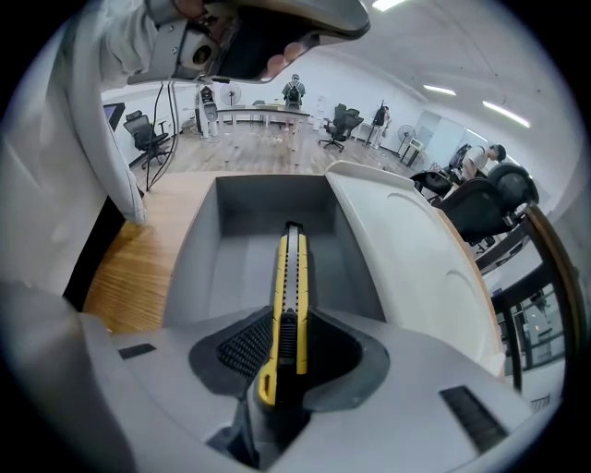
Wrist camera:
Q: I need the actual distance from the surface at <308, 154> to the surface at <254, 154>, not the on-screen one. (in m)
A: 1.054 m
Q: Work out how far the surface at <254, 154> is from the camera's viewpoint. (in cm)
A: 224.1 cm
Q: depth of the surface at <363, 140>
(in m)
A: 3.902 m
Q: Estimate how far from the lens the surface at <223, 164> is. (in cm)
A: 193.9 cm
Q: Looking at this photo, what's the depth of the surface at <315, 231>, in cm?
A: 16.9 cm
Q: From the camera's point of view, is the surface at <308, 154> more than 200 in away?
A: No
